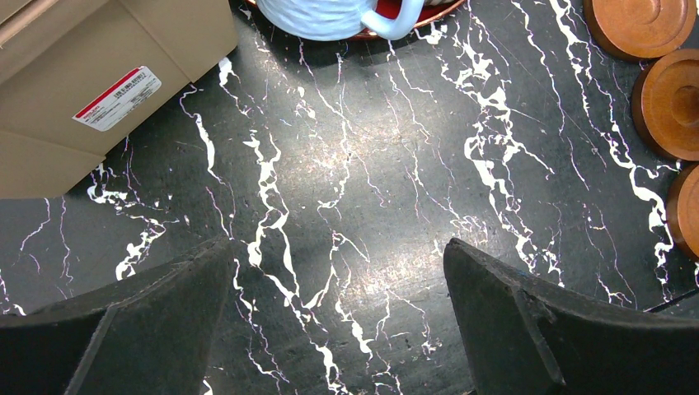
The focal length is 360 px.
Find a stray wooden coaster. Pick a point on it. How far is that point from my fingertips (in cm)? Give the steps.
Where the fingertips would meet: pixel (337, 243), depth ≈ 14.9 cm
Stray wooden coaster: pixel (666, 88), depth ≈ 34.0 cm
Forward = object depth - fingertip depth = 34.0 - 14.9 = 19.1 cm
Right of the fingertips ≈ 31.4 cm
Down from the fingertips ≈ -12.6 cm
Distance = √(forward² + right² + down²) = √(19.1² + 31.4² + (-12.6)²) = 38.9 cm
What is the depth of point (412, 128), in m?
0.32
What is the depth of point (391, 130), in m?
0.32
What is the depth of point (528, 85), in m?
0.34
